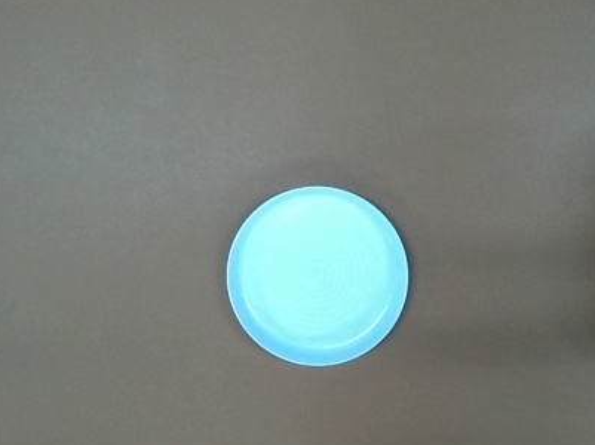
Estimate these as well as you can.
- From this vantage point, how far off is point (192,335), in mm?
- 621 mm
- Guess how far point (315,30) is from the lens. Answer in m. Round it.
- 0.59 m
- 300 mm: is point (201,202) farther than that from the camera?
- yes
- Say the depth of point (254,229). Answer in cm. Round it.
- 60 cm
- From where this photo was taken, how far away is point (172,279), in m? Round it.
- 0.62 m
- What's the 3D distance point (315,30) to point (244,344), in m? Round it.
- 0.33 m
